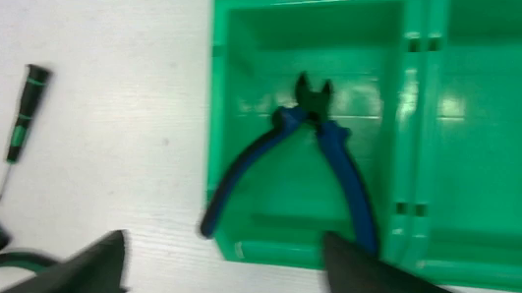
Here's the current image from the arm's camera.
For alignment with the black-and-green screwdriver at (38, 75), what lateral step should the arm take?
16.6 cm to the left.

For alignment with the blue pliers at (312, 109), what lateral step should the arm take?
6.2 cm to the right.

What's the approach distance from the fingertips to the black-and-green screwdriver at (38, 75)?
22.0 cm.

what's the forward distance to the blue pliers at (312, 109) from the fingertips along the gripper's pointing direction
13.4 cm.

